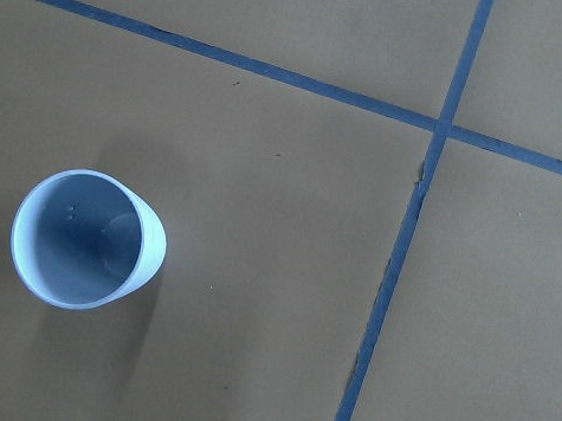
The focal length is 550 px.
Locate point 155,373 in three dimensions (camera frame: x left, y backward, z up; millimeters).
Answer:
(93, -401, -120)

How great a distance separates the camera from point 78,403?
1.312 feet

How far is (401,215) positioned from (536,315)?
11.9 cm

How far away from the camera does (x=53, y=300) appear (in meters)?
0.316

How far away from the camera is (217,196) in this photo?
16.25 inches

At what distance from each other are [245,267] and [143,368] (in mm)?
105

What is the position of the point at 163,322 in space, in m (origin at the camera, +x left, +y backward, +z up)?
(0.087, -0.405, -0.083)

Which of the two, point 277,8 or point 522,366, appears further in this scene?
point 277,8

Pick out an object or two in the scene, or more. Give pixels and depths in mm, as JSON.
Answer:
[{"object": "light blue cup", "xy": [89, 238], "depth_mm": 400}]

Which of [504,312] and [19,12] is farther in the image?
[19,12]

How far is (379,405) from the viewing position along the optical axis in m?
0.396

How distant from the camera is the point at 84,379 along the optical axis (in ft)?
1.318

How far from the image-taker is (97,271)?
0.399 m

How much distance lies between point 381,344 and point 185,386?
14.7 cm

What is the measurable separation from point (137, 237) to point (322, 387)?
0.175 m

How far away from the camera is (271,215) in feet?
1.347

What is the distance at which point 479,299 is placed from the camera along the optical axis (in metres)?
0.402
